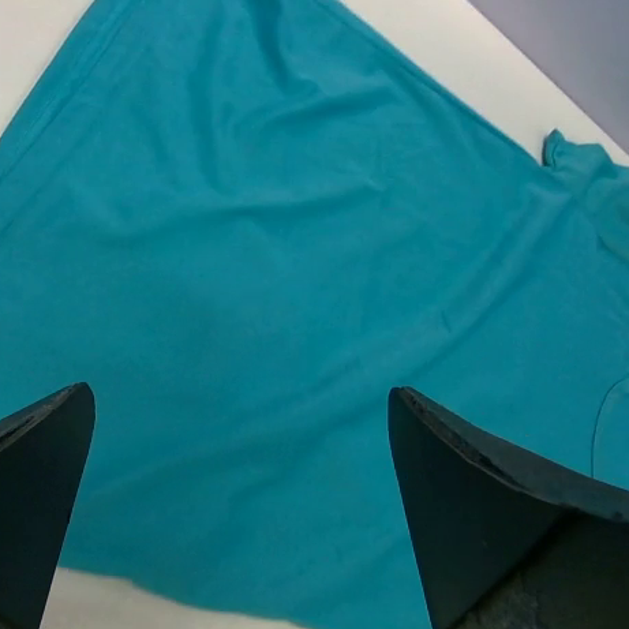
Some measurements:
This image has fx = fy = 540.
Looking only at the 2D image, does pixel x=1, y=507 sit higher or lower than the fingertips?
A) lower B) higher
A
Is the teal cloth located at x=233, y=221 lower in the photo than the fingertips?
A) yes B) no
B
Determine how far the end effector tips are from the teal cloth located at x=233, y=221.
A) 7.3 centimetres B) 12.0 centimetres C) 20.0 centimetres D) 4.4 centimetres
C
